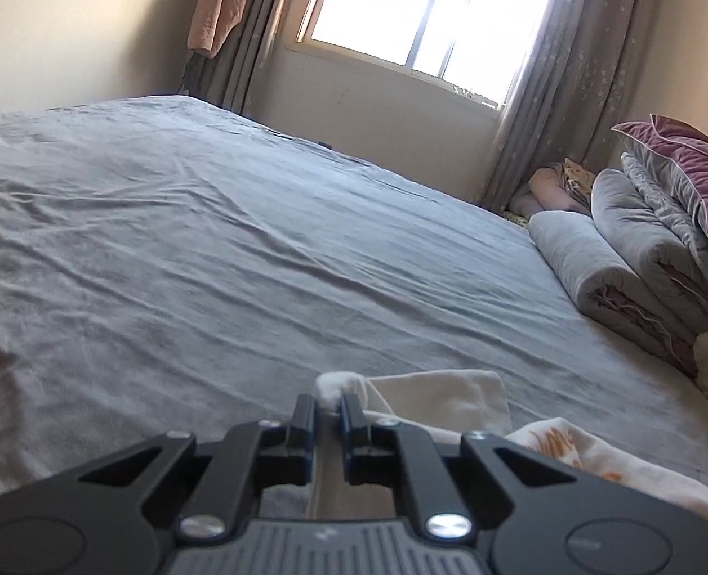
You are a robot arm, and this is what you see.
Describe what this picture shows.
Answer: A dark gripper holds a pale cloth over a bed with a wrinkled grey sheet, with folded bedding on the right and a bright window with curtains behind.
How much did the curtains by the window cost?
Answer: Can't tell from the photo.
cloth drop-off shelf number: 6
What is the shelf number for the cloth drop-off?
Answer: The cloth drop-off shelf number is 6.
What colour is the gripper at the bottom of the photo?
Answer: The gripper is dark grey or black.
Please tell me the depth of the grey bed sheet at (218, 246) as seen from the camera. Answer in m.
Answer: 0.45 m
